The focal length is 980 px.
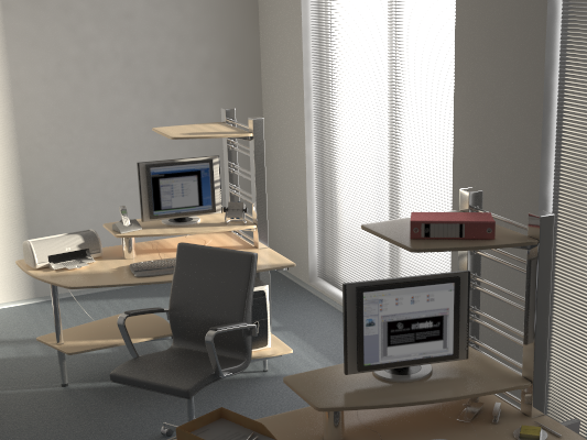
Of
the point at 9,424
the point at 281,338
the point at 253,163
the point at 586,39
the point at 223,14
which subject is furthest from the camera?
the point at 223,14

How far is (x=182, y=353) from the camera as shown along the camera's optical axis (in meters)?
5.23

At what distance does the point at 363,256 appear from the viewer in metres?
6.96

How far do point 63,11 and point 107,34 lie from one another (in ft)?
1.15

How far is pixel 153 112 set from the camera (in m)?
7.74

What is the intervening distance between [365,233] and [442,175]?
1150 millimetres

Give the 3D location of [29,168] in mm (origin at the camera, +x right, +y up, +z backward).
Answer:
(-1947, 374, -7443)

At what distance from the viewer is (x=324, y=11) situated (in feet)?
23.0

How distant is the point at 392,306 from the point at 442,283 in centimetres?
22

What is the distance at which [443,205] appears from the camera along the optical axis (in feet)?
19.5

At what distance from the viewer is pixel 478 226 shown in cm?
363

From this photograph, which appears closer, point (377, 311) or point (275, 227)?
point (377, 311)

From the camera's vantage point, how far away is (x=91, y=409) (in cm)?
576

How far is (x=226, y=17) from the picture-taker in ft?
25.7

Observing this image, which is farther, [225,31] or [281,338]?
[225,31]

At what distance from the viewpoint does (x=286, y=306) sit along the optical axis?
24.2ft

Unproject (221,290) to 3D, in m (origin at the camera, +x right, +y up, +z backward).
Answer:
(-0.37, -0.37, -5.13)

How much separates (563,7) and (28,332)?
4337mm

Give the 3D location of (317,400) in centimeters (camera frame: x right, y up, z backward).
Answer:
(9, -69, -369)

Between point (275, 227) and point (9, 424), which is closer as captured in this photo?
point (9, 424)

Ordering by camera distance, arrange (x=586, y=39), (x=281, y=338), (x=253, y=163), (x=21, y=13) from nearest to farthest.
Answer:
(x=586, y=39) < (x=253, y=163) < (x=281, y=338) < (x=21, y=13)

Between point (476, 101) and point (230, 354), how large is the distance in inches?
75.5

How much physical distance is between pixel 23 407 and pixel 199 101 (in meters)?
3.01
